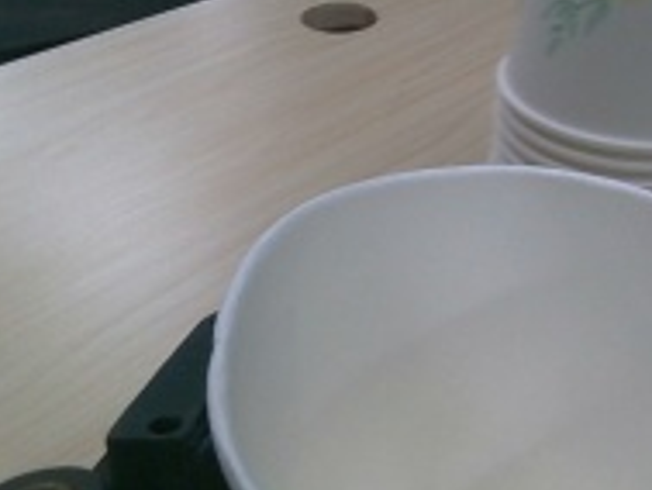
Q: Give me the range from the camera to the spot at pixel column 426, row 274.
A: 4 inches.
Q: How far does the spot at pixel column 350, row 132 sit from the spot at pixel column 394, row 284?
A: 12 inches.
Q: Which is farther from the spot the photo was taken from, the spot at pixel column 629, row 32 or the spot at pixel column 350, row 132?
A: The spot at pixel column 350, row 132.
